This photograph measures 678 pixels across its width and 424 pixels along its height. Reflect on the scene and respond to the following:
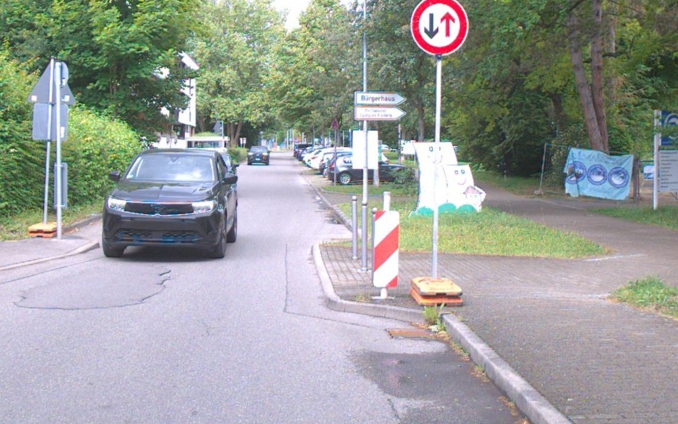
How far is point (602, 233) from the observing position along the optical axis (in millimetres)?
22072

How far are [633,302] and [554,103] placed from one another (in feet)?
113

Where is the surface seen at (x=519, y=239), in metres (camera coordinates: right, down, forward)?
(3.40, 0.49, 18.56)

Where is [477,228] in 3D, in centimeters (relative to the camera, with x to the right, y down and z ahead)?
(278, 31, 1974)

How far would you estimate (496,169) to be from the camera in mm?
54138

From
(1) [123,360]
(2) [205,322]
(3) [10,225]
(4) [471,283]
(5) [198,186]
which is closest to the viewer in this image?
(1) [123,360]

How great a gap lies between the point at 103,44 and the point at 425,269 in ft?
65.1

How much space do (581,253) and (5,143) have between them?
10.6 m

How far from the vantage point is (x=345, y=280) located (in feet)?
39.8

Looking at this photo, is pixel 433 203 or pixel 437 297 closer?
pixel 437 297

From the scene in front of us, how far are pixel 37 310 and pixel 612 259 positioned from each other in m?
10.1

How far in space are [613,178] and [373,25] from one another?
53.0ft

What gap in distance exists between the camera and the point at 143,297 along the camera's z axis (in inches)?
421

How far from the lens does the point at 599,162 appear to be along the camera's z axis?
126 feet

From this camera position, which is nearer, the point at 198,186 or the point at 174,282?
the point at 174,282

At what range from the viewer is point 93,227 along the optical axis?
2026cm

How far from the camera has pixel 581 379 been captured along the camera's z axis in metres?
6.45

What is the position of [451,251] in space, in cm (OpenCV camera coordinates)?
(187, 62, 1643)

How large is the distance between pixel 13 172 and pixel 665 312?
1272 centimetres

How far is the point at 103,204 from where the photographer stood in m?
23.4

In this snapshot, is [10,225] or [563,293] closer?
[563,293]

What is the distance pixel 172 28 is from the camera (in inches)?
1270

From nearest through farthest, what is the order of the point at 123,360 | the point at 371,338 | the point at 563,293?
1. the point at 123,360
2. the point at 371,338
3. the point at 563,293
